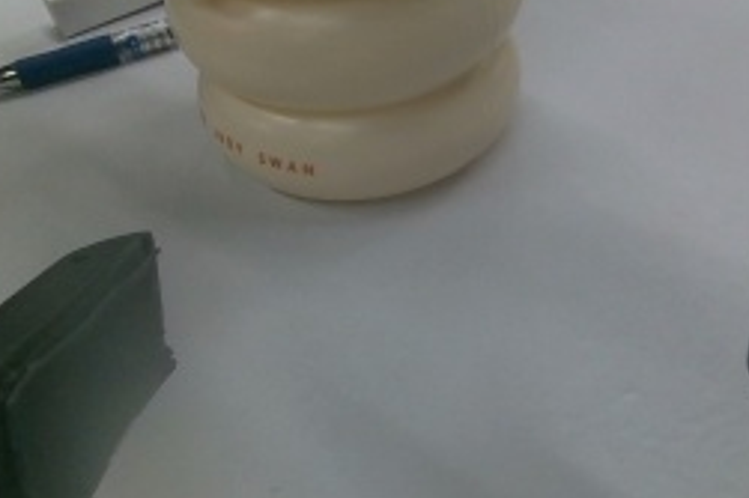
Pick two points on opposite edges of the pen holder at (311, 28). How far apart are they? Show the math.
Physical span ~ 8.7 cm
Edges: (174, 28), (508, 28)
Span in the image = 508 - 174 = 334 px
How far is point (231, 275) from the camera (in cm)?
17.7
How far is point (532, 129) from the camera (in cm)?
21.2
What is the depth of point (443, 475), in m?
0.133
